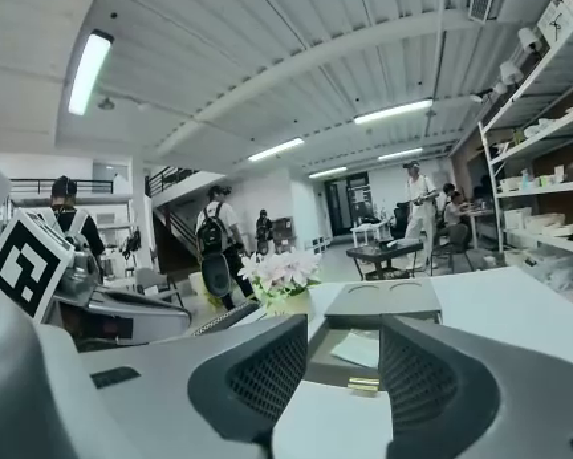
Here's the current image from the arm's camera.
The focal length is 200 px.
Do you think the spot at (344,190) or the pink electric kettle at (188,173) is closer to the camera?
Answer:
I can't see the pink electric kettle here.
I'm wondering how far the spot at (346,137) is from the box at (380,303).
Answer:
Roughly 4.52 m
